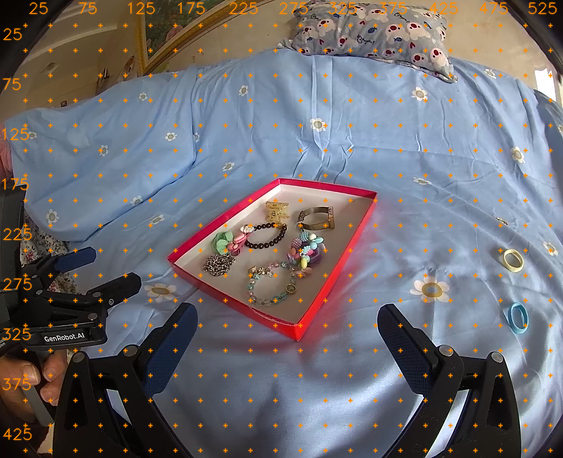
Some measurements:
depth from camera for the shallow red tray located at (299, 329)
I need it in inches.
6.7 inches
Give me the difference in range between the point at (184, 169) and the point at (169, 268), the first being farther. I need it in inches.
18.7 inches
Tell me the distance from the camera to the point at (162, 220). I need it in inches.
18.6 inches
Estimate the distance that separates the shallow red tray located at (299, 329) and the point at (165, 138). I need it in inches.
35.7 inches
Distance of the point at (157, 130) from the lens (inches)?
27.7 inches
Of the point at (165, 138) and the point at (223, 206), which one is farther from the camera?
the point at (165, 138)
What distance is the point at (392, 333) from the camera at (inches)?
3.4 inches
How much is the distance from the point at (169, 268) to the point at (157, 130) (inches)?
29.6 inches
